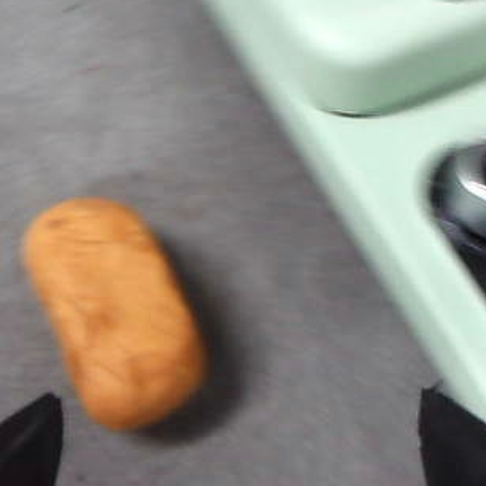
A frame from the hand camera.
lens-to-potato located at (102, 273) distance: 25.3 cm
the potato located at (102, 273) grasp width: 4.6 cm
